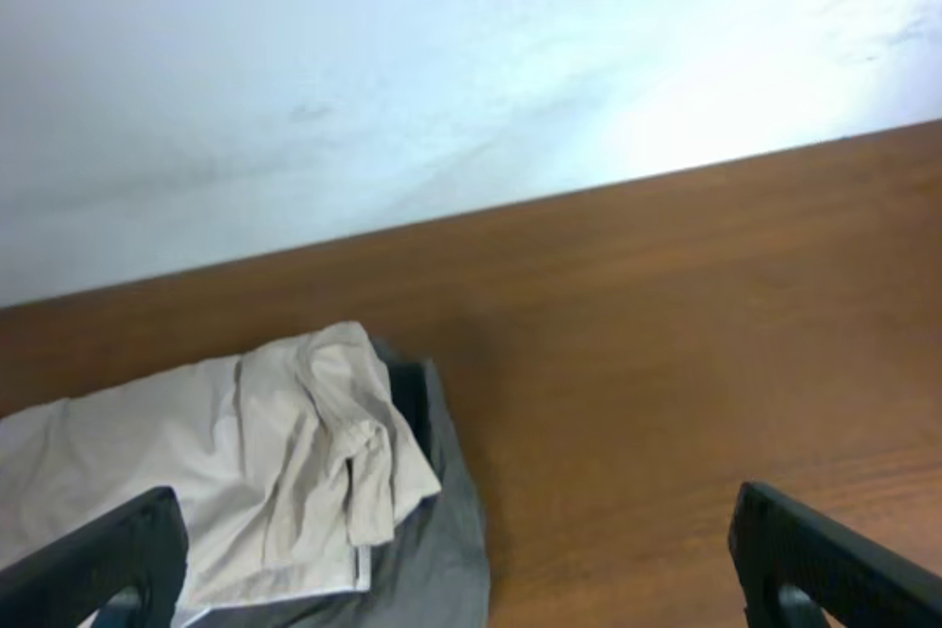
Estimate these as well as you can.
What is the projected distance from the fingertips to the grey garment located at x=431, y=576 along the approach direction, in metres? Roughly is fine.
0.21 m
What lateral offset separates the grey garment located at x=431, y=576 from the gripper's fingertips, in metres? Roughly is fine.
Left by 0.02 m
